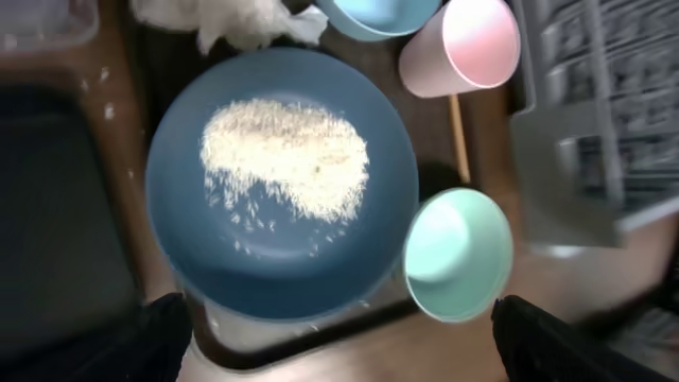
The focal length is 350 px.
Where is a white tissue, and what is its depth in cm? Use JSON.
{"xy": [250, 21], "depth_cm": 26.3}
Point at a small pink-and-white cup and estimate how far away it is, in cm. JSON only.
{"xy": [460, 54], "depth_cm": 30.1}
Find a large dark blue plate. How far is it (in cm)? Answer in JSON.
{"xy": [272, 282], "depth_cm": 27.7}
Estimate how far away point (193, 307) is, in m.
0.270
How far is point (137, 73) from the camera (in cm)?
25.3
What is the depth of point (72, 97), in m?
0.239
